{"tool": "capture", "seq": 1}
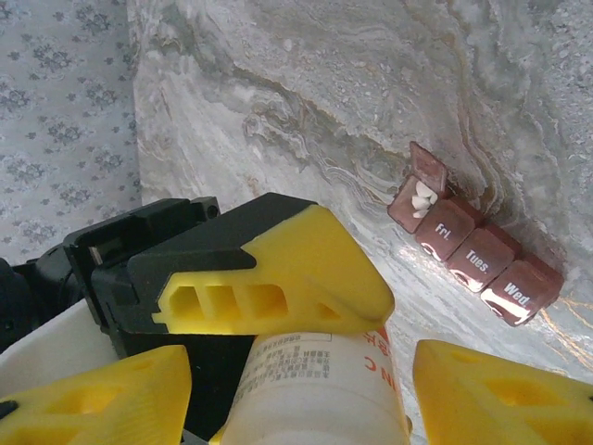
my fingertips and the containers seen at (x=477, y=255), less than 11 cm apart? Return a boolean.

false

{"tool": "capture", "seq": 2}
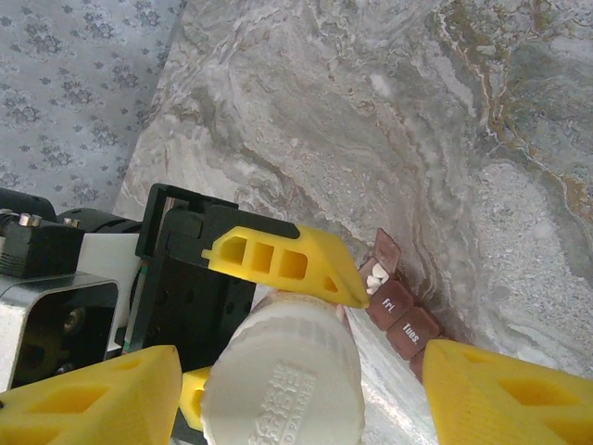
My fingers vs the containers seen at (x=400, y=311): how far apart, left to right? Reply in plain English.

Centering the tool tip on the containers seen at (x=400, y=311) calls for a sideways translation of 8.4 cm to the right.

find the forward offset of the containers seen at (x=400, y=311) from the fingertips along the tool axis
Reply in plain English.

Along the gripper's pointing direction, the containers seen at (x=400, y=311) lie ahead of the fingertips by 16.7 cm.

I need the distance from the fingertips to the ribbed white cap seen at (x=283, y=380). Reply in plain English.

Measured from the fingertips, the ribbed white cap seen at (x=283, y=380) is 0.8 cm away.

